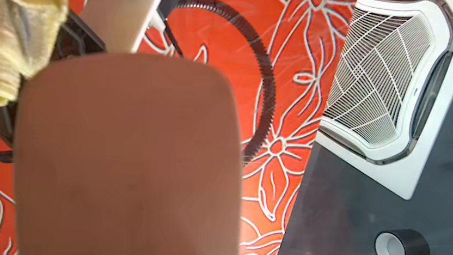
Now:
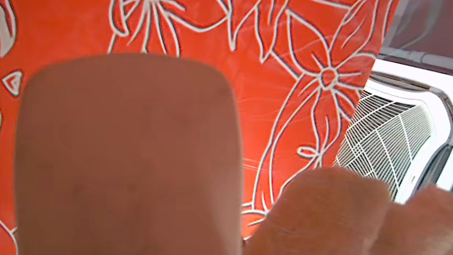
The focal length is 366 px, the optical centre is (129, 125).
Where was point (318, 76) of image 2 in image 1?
out of view
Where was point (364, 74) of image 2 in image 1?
out of view
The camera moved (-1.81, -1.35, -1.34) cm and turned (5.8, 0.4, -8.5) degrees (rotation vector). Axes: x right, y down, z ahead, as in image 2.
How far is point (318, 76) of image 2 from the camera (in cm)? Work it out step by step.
Match in image 1: out of view, so can't triangulate
Estimated depth ≈ 71.6 cm
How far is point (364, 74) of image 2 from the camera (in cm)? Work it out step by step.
Match in image 1: out of view, so can't triangulate
Estimated depth ≈ 73.2 cm
